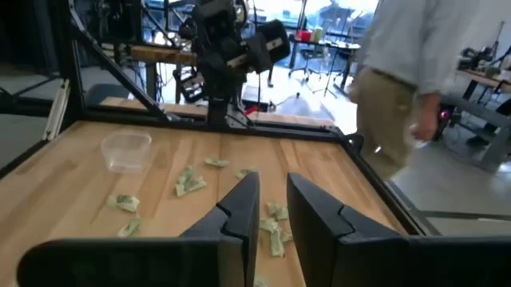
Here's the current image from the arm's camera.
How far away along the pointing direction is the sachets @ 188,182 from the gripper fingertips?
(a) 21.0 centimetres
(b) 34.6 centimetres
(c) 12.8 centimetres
b

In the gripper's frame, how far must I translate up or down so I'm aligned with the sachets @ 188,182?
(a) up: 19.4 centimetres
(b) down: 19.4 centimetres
b

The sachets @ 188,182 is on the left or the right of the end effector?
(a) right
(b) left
b

